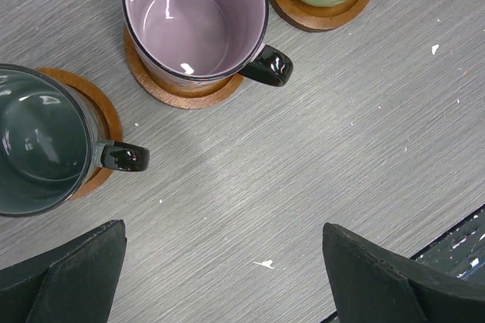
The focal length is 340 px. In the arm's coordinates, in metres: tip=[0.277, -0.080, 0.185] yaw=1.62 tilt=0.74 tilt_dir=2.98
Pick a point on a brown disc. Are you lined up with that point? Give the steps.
Brown disc: pixel (309, 18)
Going straight down, the gripper lands at: (190, 179)
Error right in the image ≈ 0.107 m
Error up in the image ≈ 0.146 m
Image right, in the arm's axes = (cos(yaw), sin(yaw)) = (cos(1.62), sin(1.62)) = (-0.049, 0.999)
Image up, in the arm's axes = (-sin(yaw), cos(yaw)) = (-0.999, -0.049)
Move = error right · image right + error up · image up = 0.107 · (-0.049, 0.999) + 0.146 · (-0.999, -0.049) = (-0.151, 0.100) m
Goal = tip + move = (0.277, -0.080) + (-0.151, 0.100) = (0.126, 0.020) m
Distance to move = √((-0.151)² + 0.100²) = 0.181 m
Lined up (within 0.02 m)? 0.181 ≥ 0.02, so no
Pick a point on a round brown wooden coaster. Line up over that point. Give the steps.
Round brown wooden coaster: pixel (200, 98)
Going straight down, the gripper lands at: (190, 179)
Error right in the image ≈ 0.009 m
Error up in the image ≈ 0.074 m
Image right, in the arm's axes = (cos(yaw), sin(yaw)) = (cos(1.62), sin(1.62)) = (-0.049, 0.999)
Image up, in the arm's axes = (-sin(yaw), cos(yaw)) = (-0.999, -0.049)
Move = error right · image right + error up · image up = 0.009 · (-0.049, 0.999) + 0.074 · (-0.999, -0.049) = (-0.074, 0.005) m
Goal = tip + move = (0.277, -0.080) + (-0.074, 0.005) = (0.203, -0.075) m
Distance to move = √((-0.074)² + 0.005²) = 0.074 m
Lined up before the move (within 0.02 m)? 0.074 ≥ 0.02, so no
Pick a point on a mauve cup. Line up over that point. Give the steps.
Mauve cup: pixel (197, 36)
Going straight down, the gripper lands at: (190, 179)
Error right in the image ≈ 0.006 m
Error up in the image ≈ 0.125 m
Image right, in the arm's axes = (cos(yaw), sin(yaw)) = (cos(1.62), sin(1.62)) = (-0.049, 0.999)
Image up, in the arm's axes = (-sin(yaw), cos(yaw)) = (-0.999, -0.049)
Move = error right · image right + error up · image up = 0.006 · (-0.049, 0.999) + 0.125 · (-0.999, -0.049) = (-0.125, 0.000) m
Goal = tip + move = (0.277, -0.080) + (-0.125, 0.000) = (0.152, -0.080) m
Distance to move = √((-0.125)² + 0.000²) = 0.125 m
Lined up before the move (within 0.02 m)? 0.125 ≥ 0.02, so no
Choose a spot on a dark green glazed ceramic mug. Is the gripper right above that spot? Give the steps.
Dark green glazed ceramic mug: pixel (16, 144)
Going straight down, the gripper lands at: (190, 179)
Error right in the image ≈ -0.141 m
Error up in the image ≈ 0.034 m
Image right, in the arm's axes = (cos(yaw), sin(yaw)) = (cos(1.62), sin(1.62)) = (-0.049, 0.999)
Image up, in the arm's axes = (-sin(yaw), cos(yaw)) = (-0.999, -0.049)
Move = error right · image right + error up · image up = -0.141 · (-0.049, 0.999) + 0.034 · (-0.999, -0.049) = (-0.027, -0.143) m
Goal = tip + move = (0.277, -0.080) + (-0.027, -0.143) = (0.250, -0.223) m
Distance to move = √((-0.027)² + (-0.143)²) = 0.146 m
Lined up (within 0.02 m)? 0.146 ≥ 0.02, so no
